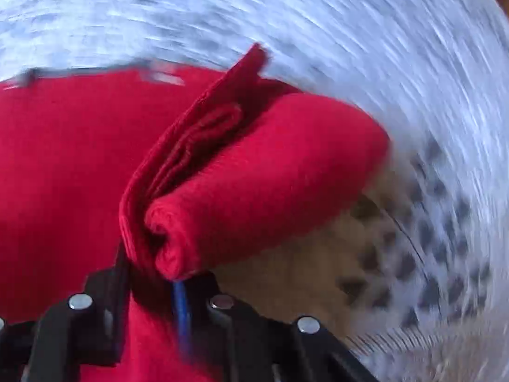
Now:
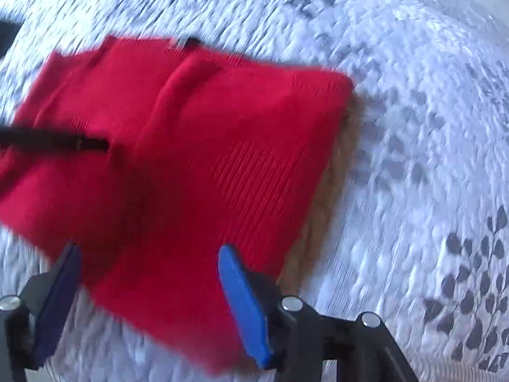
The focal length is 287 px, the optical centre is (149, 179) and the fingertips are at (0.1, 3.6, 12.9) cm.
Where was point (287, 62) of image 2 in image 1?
[132, 61]
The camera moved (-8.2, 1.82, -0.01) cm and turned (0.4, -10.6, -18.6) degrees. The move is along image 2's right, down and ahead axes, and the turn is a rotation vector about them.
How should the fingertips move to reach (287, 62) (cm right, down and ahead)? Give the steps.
Same point in image 1: (132, 61)
Lens distortion: too large to triangulate
Depth by eye ≈ 27.4 cm
Right of the camera ≈ 15.3 cm
Down from the camera ≈ -13.0 cm
From the fingertips = (right, down, depth) - fingertips = (15.3, -13.0, 27.4) - (0.1, 3.6, 12.9) = (15.2, -16.6, 14.5) cm
Between the fingers? no
